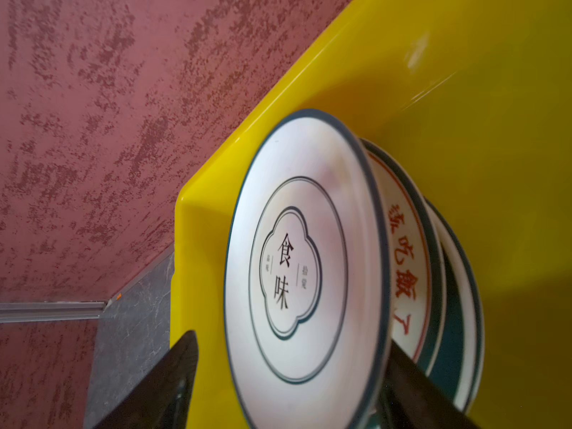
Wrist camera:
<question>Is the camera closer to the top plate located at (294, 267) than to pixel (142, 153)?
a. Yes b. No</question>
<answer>a.</answer>
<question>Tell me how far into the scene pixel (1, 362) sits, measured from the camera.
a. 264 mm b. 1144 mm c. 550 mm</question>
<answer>c.</answer>
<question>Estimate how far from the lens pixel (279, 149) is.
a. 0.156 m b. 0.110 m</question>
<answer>a.</answer>
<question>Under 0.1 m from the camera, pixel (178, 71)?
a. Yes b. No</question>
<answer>b.</answer>
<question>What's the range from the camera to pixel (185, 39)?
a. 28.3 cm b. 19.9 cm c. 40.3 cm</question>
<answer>b.</answer>
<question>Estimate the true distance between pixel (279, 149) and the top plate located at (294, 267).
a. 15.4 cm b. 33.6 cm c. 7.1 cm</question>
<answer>c.</answer>
